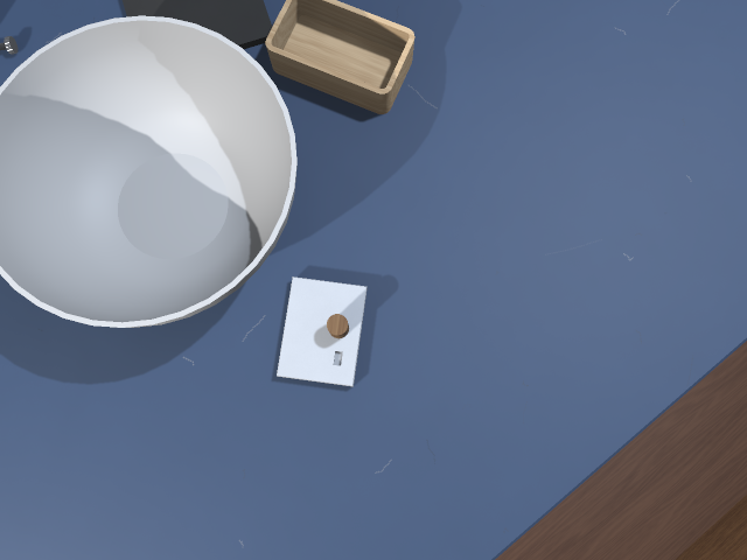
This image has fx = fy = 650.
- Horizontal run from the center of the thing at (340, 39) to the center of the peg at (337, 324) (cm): 19
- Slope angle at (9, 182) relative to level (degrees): 72
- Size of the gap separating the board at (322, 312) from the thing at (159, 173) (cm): 3
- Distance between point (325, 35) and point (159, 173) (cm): 15
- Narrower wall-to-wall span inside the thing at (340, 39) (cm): 4
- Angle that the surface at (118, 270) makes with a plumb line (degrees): 50
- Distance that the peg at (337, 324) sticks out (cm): 2
